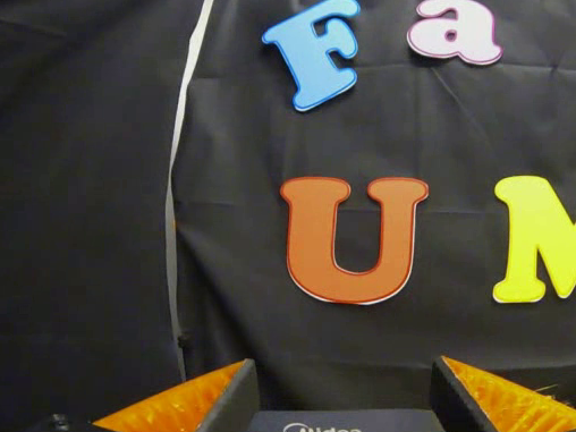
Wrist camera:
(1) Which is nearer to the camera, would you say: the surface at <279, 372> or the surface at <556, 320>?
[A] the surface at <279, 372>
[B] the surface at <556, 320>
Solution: B
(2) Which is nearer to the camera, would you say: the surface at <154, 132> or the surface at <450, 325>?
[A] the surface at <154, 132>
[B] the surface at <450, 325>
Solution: B
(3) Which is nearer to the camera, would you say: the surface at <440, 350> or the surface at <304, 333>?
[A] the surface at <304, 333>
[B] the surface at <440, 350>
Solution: B
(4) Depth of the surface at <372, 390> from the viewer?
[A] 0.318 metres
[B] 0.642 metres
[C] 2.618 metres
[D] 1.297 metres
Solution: B
